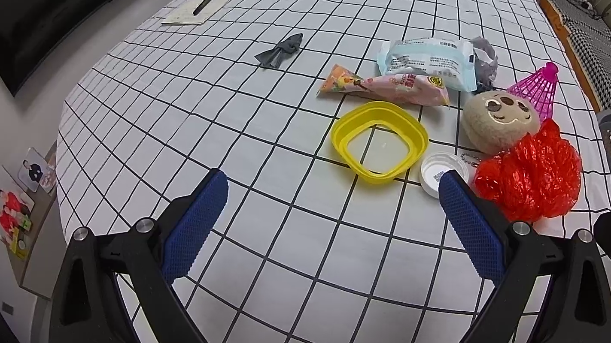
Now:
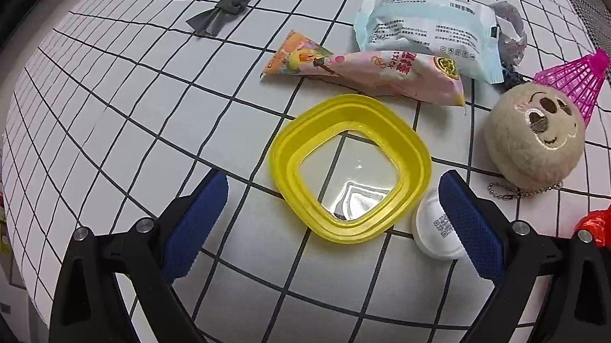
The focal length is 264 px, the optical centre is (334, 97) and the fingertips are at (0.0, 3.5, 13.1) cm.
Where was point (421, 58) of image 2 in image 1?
[419, 78]
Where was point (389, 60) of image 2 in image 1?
[400, 79]
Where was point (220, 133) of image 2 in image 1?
[291, 129]
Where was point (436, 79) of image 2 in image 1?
[429, 89]
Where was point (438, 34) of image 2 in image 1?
[431, 63]
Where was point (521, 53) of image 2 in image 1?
[494, 72]
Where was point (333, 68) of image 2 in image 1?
[366, 86]
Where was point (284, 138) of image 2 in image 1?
[338, 127]
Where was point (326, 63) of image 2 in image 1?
[362, 83]
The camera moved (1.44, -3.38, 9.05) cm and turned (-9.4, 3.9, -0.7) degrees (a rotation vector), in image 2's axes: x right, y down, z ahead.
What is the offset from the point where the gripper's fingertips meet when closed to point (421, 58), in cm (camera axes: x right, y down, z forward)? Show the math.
Match in image 1: (419, 78)
Lens distortion: small
With the camera's turn undone = (419, 78) rotated by (9.4, -3.9, 0.7) degrees = (402, 35)
Parallax in y = 35 - 58 = -23 px
Pixels from centre = 35 - 97 = -62 px
Depth = (focal length × move down - pixels from centre × move ahead) / parallax = (264 × (-3.38) - (-62) × 9.05) / (-23) = (-892.32 - (-561.1)) / (-23) = -331.22 / (-23) = 14.4 cm
Right of the camera ≈ 5.0 cm
Down from the camera ≈ -2.2 cm
From the fingertips = (right, down, depth) - fingertips = (5.0, -2.2, 14.4) - (0.0, 3.5, 13.1) = (5.0, -5.7, 1.3) cm
Between the fingers? no
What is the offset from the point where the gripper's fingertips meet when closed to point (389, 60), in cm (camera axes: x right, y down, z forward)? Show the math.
Match in image 1: (400, 79)
Lens distortion: small
With the camera's turn undone = (400, 79) rotated by (9.4, -3.9, 0.7) degrees = (383, 36)
Parallax in y = 36 - 60 = -24 px
Pixels from centre = 36 - 97 = -61 px
Depth = (focal length × move down - pixels from centre × move ahead) / parallax = (264 × (-3.38) - (-61) × 9.05) / (-24) = (-892.32 - (-552.05)) / (-24) = -340.27 / (-24) = 14.2 cm
Right of the camera = (x - centre x) × depth / focal length = (389 - 334) × 14.2 / 264 = 3.0 cm
Down from the camera = (y - centre y) × depth / focal length = (60 - 97) × 14.2 / 264 = -2.0 cm
From the fingertips = (right, down, depth) - fingertips = (3.0, -2.0, 14.2) - (0.0, 3.5, 13.1) = (3.0, -5.5, 1.1) cm
Between the fingers? no
